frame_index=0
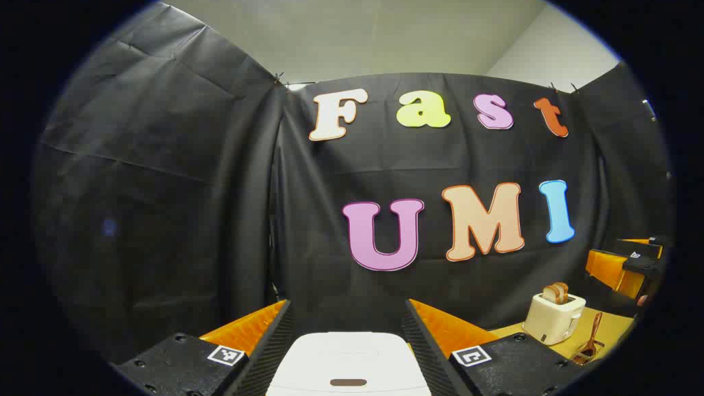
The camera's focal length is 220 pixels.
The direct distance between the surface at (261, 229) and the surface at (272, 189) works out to 19.2 centimetres.
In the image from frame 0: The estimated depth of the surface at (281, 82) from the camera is 107.3 centimetres.
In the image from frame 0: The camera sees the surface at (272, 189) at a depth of 83.2 centimetres.
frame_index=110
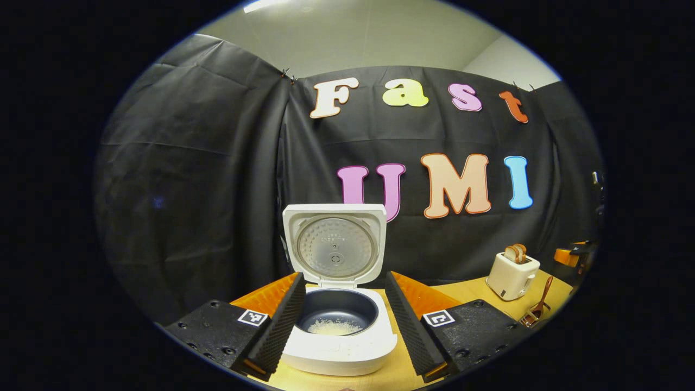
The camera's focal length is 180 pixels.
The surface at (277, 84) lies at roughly 77.3 centimetres from the camera.
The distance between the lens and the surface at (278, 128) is 79.0 centimetres.
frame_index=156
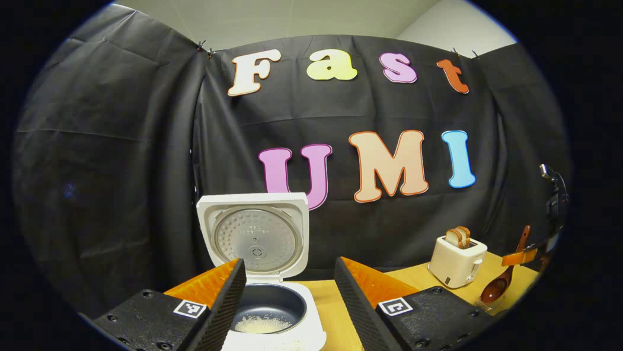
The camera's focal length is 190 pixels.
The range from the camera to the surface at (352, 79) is 72.9 centimetres.
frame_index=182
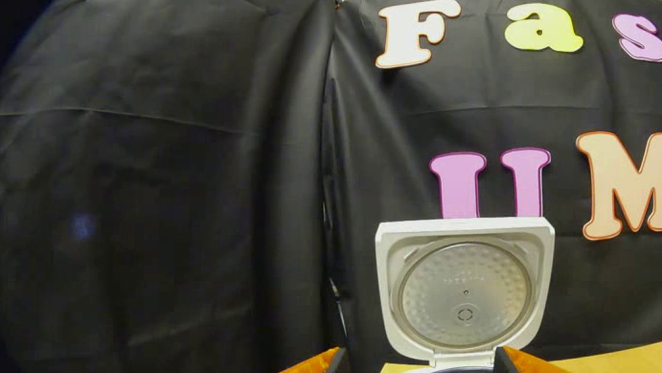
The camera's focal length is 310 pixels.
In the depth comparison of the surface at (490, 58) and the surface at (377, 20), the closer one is the surface at (490, 58).
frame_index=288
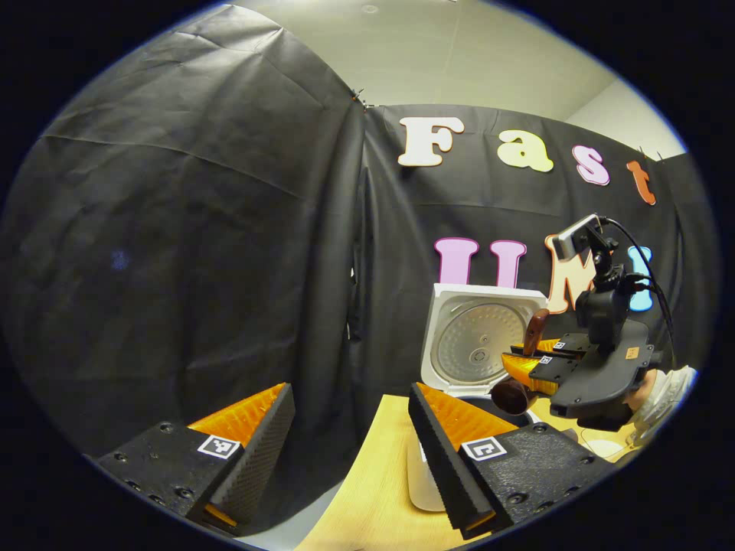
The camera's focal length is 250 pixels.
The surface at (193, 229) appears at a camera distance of 28.4 centimetres.
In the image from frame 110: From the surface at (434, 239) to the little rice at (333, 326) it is 54.5 centimetres.
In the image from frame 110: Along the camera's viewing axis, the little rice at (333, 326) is 32.6 centimetres out.
